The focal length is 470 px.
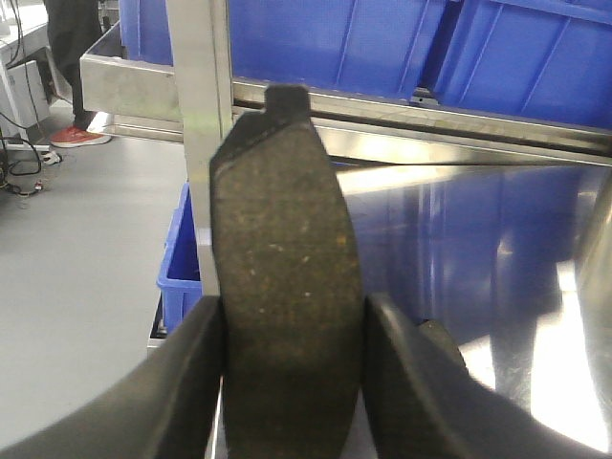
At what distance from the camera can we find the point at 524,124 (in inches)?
27.26

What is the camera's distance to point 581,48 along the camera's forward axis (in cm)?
67.3

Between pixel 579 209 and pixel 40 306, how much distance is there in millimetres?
1491

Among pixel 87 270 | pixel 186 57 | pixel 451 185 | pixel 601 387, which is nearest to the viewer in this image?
pixel 601 387

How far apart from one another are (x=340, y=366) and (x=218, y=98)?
20.15 inches

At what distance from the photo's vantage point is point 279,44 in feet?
2.263

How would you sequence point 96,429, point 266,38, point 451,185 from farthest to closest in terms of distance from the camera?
point 266,38 → point 451,185 → point 96,429

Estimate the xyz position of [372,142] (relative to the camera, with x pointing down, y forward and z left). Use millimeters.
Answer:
(-89, 643, -104)

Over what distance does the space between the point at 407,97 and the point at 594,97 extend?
0.902ft

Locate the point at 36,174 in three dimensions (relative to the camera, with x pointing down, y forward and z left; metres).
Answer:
(-0.149, 2.110, 1.150)

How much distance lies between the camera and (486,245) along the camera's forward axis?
1.667 ft

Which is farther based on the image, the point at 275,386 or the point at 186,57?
the point at 186,57

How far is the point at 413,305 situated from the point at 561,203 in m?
0.289

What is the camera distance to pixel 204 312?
10.5 cm

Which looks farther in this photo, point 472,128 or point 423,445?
point 472,128

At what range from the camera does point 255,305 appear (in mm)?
103

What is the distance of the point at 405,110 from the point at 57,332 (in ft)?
4.061

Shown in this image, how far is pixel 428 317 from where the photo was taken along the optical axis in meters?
0.416

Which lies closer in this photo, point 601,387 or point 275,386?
point 275,386

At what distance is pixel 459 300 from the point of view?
0.435 meters

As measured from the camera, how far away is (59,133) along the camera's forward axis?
2426 mm

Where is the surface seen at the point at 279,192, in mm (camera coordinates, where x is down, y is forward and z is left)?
(-3, 102, 4)

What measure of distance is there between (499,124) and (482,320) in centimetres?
37.4
